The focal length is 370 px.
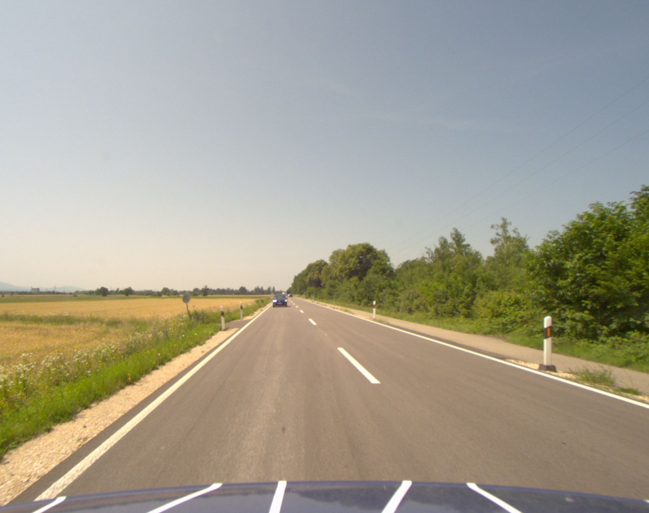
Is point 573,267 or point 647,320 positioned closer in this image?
point 647,320

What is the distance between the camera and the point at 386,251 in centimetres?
6247

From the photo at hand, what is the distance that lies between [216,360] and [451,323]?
600 inches

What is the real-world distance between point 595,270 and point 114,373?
45.2 ft

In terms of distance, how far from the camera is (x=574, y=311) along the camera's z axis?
42.1 feet

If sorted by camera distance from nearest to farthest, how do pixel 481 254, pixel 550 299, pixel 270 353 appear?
pixel 270 353 → pixel 550 299 → pixel 481 254

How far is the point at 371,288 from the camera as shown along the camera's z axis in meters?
42.4

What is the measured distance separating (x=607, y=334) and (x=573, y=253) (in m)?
2.72

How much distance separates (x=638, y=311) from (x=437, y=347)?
5.64m

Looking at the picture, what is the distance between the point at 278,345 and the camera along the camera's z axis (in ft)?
37.7

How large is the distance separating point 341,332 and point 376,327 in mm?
3837

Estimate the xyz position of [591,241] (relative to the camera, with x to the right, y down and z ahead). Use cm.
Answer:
(823, -37, 1275)

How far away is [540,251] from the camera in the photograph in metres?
13.7

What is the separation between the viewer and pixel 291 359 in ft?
29.5

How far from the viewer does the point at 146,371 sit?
7298mm

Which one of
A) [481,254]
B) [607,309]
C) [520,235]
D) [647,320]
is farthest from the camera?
[481,254]

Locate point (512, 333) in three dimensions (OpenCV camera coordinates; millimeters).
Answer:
(7957, 3431, 16724)

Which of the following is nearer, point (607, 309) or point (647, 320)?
point (647, 320)

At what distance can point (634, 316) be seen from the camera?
1165cm

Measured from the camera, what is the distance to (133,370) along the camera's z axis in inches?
292

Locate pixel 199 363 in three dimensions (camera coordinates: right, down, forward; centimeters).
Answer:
(-323, 271, 882)

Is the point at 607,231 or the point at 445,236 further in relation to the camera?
the point at 445,236

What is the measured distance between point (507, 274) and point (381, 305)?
19995 millimetres
